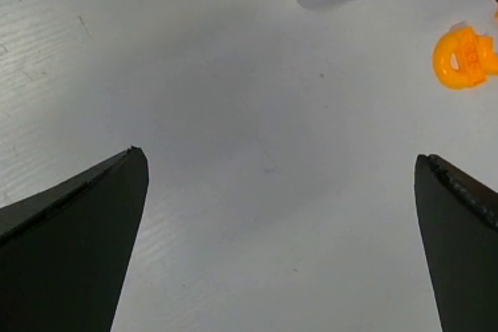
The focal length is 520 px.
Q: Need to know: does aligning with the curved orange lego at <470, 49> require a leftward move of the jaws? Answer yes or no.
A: No.
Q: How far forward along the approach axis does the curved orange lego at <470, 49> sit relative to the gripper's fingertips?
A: Around 0.220 m.
